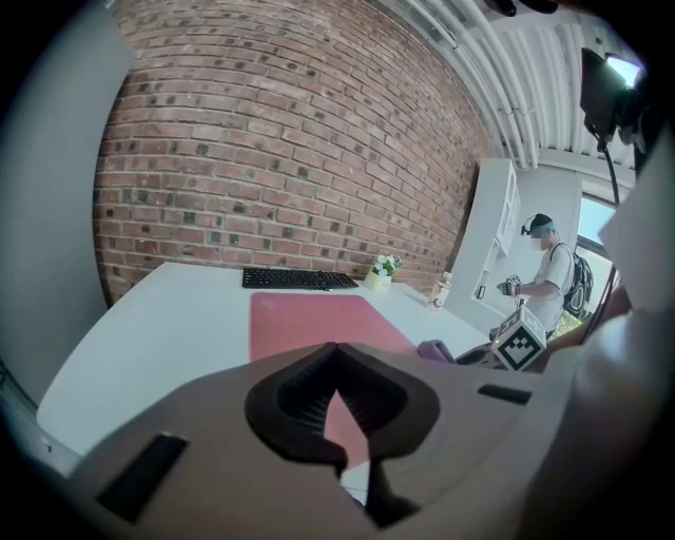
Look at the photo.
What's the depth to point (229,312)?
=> Close to 0.328 m.
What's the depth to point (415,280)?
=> Close to 1.070 m.
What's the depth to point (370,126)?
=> Close to 0.542 m.
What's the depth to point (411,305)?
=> Close to 0.644 m.
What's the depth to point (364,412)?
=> Close to 0.074 m.
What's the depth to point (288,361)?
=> Close to 0.081 m.
